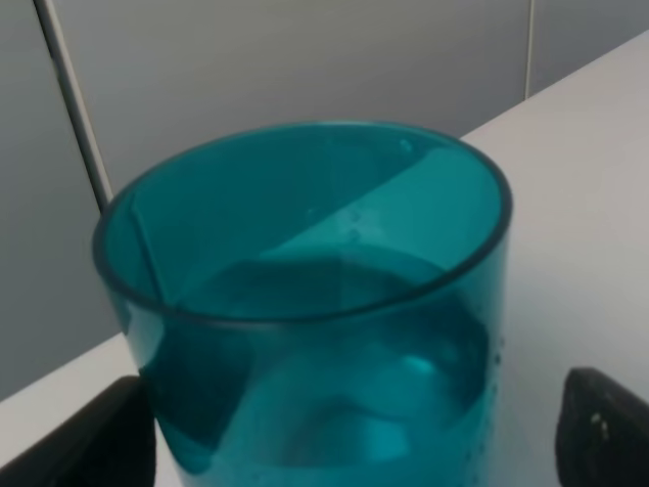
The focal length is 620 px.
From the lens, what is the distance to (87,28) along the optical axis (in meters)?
0.348

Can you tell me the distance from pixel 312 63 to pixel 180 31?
102mm

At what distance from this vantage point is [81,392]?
0.664ft

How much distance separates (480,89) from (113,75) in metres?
0.326

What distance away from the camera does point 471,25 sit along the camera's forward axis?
1.712 feet

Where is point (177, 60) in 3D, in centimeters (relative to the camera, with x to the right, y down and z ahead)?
(-9.1, -11.3, 38.6)

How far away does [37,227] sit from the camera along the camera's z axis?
35.4cm

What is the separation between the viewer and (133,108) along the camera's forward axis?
380 millimetres

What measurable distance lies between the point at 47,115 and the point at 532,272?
0.268m

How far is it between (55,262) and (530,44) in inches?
17.49

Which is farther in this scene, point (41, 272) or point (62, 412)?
point (41, 272)

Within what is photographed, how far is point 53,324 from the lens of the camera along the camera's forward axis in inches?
14.80

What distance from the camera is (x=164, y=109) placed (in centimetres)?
39.2

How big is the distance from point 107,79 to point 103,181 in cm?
6.1

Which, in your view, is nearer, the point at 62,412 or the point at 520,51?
the point at 62,412

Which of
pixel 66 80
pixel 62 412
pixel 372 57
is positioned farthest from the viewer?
pixel 372 57

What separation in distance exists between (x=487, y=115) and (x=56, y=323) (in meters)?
0.404

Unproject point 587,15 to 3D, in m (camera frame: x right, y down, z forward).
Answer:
(0.252, -0.218, 0.600)

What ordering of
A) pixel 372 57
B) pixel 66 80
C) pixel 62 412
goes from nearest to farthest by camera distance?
pixel 62 412, pixel 66 80, pixel 372 57

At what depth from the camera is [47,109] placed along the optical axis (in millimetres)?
344

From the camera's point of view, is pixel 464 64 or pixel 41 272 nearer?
pixel 41 272

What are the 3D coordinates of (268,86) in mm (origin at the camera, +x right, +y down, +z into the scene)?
(-39, -109, 431)

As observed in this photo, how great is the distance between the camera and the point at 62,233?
368 millimetres
